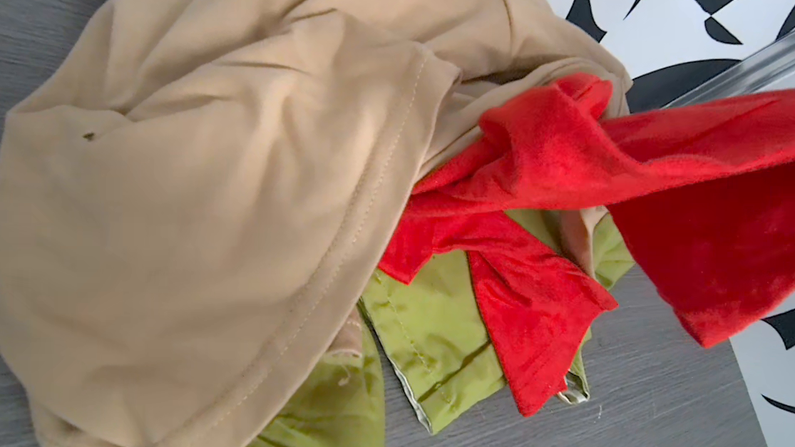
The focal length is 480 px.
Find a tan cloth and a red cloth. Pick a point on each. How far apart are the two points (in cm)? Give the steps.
Tan cloth: pixel (215, 156), depth ≈ 18.6 cm
Red cloth: pixel (790, 201), depth ≈ 16.1 cm
Difference across the image ≈ 20.2 cm
Depth difference = 18.6 - 16.1 = 2.5 cm
Total distance = sqrt(difference across the image^2 + depth difference^2) = sqrt(20.2^2 + 2.5^2) = 20.4 cm
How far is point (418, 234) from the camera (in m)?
0.264
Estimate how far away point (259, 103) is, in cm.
19.4
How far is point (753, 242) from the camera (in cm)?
16.7
